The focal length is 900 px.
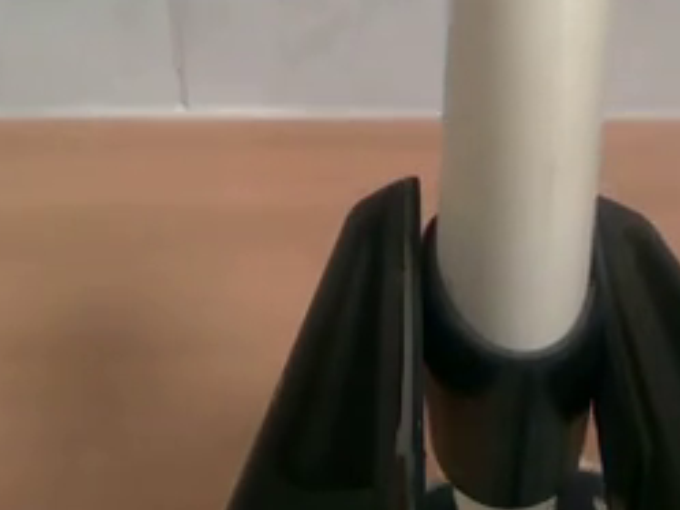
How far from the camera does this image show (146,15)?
0.597 metres

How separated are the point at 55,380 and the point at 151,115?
0.226 m

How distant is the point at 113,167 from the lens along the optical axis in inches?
23.29

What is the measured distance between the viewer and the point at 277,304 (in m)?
0.521

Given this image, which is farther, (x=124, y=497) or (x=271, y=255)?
(x=271, y=255)

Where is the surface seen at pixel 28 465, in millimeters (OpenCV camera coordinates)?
(-147, 101, 443)

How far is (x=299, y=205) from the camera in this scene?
57.8 cm

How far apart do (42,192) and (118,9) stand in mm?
128

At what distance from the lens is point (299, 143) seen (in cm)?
62.1

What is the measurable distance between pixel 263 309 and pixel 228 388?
0.057m

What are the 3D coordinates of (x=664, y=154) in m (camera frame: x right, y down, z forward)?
(0.242, -0.075, 0.638)

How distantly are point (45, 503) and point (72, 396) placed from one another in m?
0.060

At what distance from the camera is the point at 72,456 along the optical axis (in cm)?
44.7

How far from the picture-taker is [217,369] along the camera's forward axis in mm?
487

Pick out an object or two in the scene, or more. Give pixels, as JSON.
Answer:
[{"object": "cream-handled utensil", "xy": [525, 64]}]

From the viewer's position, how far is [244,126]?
63.0cm

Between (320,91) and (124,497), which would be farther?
(320,91)
